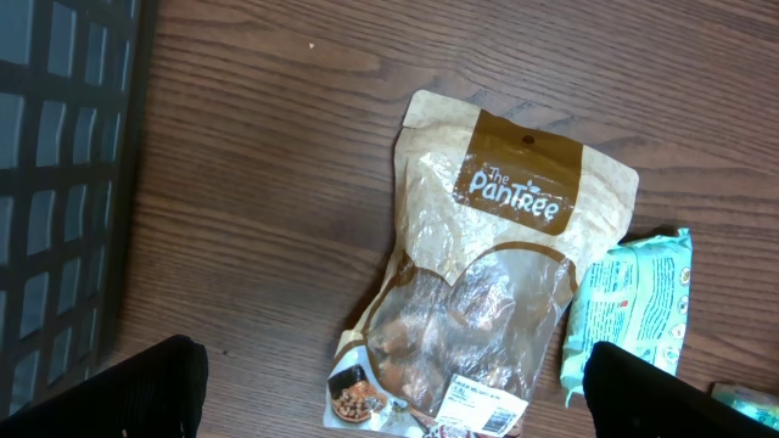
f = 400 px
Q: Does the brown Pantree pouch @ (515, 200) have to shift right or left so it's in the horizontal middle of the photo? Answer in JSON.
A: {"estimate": "left"}
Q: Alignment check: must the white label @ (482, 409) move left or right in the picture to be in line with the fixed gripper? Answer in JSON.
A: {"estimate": "left"}
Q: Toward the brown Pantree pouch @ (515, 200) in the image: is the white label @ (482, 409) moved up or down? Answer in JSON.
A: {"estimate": "up"}
